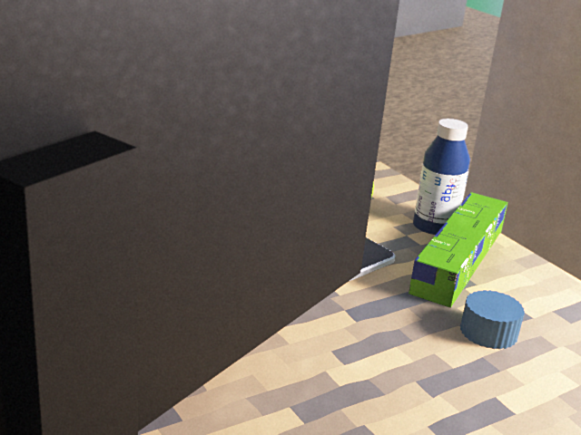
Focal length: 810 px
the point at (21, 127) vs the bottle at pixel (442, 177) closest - The point at (21, 127).
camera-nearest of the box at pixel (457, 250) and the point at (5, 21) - The point at (5, 21).
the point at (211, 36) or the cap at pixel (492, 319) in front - The point at (211, 36).
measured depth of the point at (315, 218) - 52.8cm.
